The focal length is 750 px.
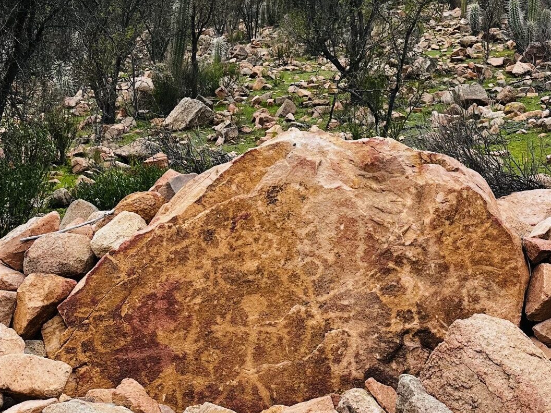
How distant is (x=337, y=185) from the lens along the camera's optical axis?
363 cm

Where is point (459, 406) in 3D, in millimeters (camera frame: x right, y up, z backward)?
(712, -772, -2878)

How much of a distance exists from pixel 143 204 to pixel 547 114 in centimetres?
718

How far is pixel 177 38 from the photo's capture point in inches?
545

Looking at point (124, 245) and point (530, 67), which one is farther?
point (530, 67)

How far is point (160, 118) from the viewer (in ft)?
40.3

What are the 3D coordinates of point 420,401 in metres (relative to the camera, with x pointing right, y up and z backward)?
(0.54, -0.73, -2.80)

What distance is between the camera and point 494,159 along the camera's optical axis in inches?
248

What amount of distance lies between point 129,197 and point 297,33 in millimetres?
10430

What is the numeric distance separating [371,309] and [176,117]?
838 centimetres

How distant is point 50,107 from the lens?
9543mm

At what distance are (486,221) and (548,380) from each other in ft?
3.36

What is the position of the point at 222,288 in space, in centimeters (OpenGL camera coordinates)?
(-25, -38, -354)

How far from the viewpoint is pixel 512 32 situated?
15.1 m

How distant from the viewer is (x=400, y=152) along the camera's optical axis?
3.86 metres

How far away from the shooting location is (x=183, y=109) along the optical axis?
11618 mm

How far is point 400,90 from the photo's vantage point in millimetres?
10359

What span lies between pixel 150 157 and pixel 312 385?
17.8 feet

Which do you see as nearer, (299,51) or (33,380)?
(33,380)

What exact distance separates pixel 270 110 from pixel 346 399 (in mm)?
9348

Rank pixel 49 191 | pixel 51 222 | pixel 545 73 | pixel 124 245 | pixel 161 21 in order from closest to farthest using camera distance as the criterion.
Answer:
pixel 124 245 < pixel 51 222 < pixel 49 191 < pixel 545 73 < pixel 161 21

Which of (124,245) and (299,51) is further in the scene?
(299,51)

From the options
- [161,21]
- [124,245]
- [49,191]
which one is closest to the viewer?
[124,245]
